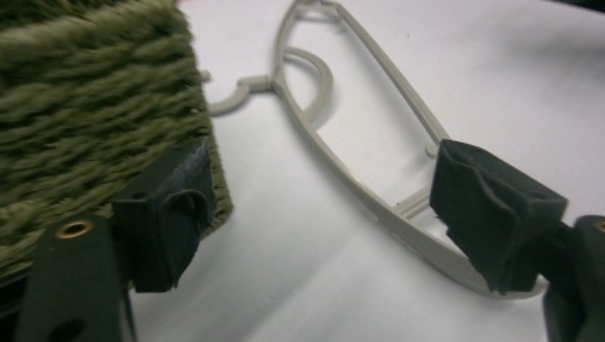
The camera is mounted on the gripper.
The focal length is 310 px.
Question: What is the distance between the camera and the surface at (340,255)?
Answer: 168 mm

Question: Which one's nearer, the basket at pixel (93,121) or the surface at (290,74)?
Answer: the basket at pixel (93,121)

Question: I want to know how far the surface at (42,245) is from the camera.
Answer: 63 mm

Question: What is the depth value of the surface at (181,252)?
Answer: 80 mm

Question: How far are the surface at (290,74) and the basket at pixel (93,121) from each other?
Answer: 218 mm

Question: Who's closer to the camera, the surface at (477,252) or the surface at (403,134)?
Answer: the surface at (477,252)

